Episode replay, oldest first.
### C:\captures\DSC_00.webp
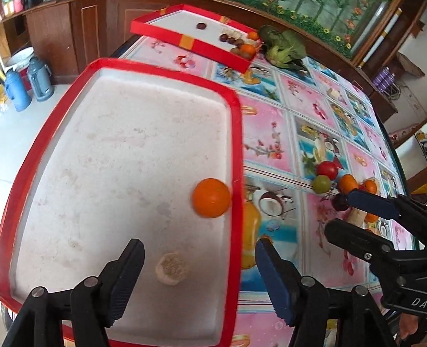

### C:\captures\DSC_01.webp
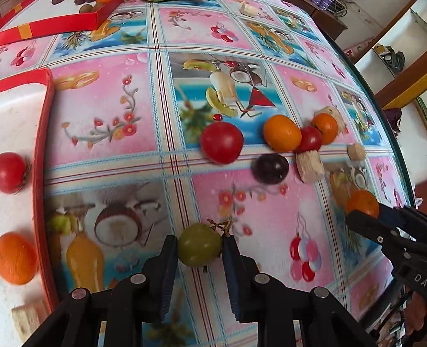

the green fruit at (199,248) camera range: 104 mm
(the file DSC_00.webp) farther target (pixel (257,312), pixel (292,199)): pixel (292,199)
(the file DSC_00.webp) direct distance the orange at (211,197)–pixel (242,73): 284 mm
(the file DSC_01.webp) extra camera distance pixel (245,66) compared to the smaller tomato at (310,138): 47 mm
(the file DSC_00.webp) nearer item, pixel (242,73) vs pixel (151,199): pixel (151,199)
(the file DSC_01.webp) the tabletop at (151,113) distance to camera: 159 mm
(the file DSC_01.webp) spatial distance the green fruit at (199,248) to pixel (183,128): 100 mm
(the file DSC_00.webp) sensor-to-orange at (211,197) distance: 168 mm
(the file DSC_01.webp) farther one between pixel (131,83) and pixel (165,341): pixel (131,83)
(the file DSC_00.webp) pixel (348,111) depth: 450 mm
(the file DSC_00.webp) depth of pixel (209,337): 129 mm
